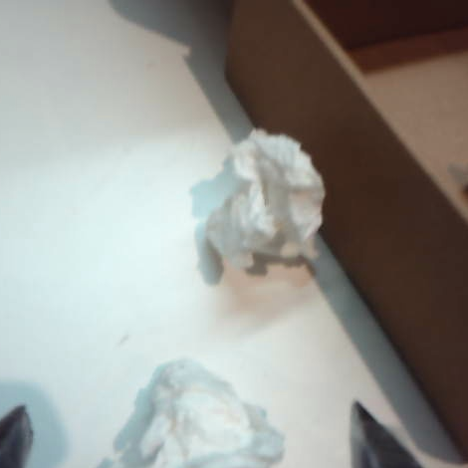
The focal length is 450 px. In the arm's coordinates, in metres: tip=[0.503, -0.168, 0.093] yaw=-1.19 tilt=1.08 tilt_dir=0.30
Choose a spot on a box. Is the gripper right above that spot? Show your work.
Box: pixel (443, 115)
Spot straight below the gripper: (182, 435)
Offset right in the image ≈ 0.119 m
Offset up in the image ≈ 0.156 m
Image right, in the arm's axes = (cos(yaw), sin(yaw)) = (cos(-1.19), sin(-1.19)) = (0.372, -0.928)
Image up, in the arm's axes = (-sin(yaw), cos(yaw)) = (0.928, 0.372)
Move = offset right × image right + offset up × image up = 0.119 × (0.372, -0.928) + 0.156 × (0.928, 0.372) = (0.189, -0.052) m
Target = tip + move = (0.503, -0.168) + (0.189, -0.052) = (0.692, -0.220) m
Length of the move = √(0.189² + (-0.052)²) = 0.196 m
Lined up (within 0.02 m)? 0.196 ≥ 0.02, so no
